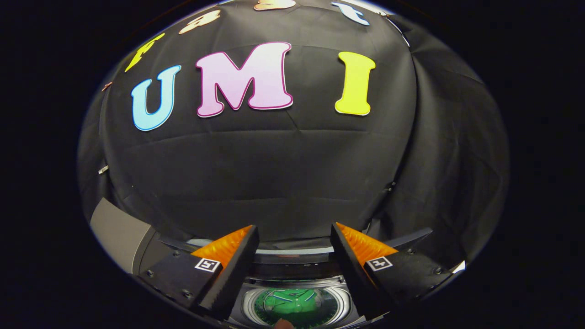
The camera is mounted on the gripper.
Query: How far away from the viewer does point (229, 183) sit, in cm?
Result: Close to 59.6 centimetres.
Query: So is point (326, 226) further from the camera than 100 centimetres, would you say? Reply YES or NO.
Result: NO.
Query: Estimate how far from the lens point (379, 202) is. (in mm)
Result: Its depth is about 739 millimetres.
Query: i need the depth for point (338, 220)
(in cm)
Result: Its depth is about 76.7 centimetres.
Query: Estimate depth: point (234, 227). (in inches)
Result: The camera is 28.6 inches from point (234, 227).
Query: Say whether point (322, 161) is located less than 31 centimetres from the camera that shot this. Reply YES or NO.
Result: NO.
